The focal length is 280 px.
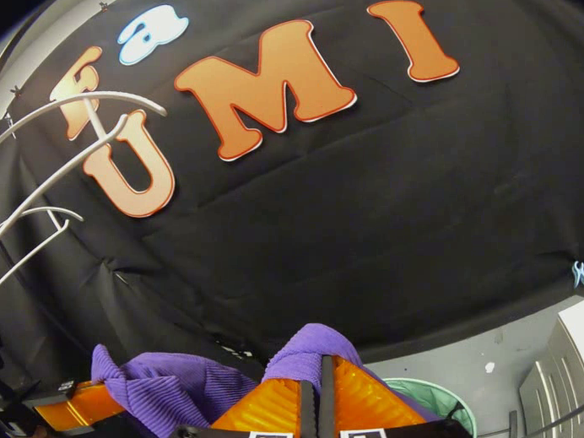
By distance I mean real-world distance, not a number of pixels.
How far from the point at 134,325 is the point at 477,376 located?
4.491 ft

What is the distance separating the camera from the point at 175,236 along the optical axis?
790 millimetres

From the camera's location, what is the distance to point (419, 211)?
2.308ft

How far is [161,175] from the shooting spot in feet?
2.226

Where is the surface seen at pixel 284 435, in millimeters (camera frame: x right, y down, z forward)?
(-4, 76, 59)

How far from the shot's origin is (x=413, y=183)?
0.669 meters

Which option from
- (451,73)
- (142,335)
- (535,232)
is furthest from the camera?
(142,335)

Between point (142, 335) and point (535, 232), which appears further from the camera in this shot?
point (142, 335)

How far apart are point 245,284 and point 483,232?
2.660ft

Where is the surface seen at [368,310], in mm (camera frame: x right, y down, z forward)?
(276, 377, 904)

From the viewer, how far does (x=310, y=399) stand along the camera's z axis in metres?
0.085

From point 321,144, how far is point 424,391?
29.36 inches

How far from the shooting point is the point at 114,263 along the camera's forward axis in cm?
74.2

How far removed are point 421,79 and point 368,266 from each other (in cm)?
63.2

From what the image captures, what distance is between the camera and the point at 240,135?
63.7 centimetres

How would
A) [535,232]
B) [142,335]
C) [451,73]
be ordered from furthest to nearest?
[142,335], [535,232], [451,73]

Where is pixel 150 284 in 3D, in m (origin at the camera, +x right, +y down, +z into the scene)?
(-0.503, 0.249, 0.837)

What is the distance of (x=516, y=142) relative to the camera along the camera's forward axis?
0.551m

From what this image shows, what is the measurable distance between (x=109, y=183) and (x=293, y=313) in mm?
805

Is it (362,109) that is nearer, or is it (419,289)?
(362,109)

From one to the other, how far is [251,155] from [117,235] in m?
0.524

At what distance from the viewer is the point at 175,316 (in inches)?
35.12
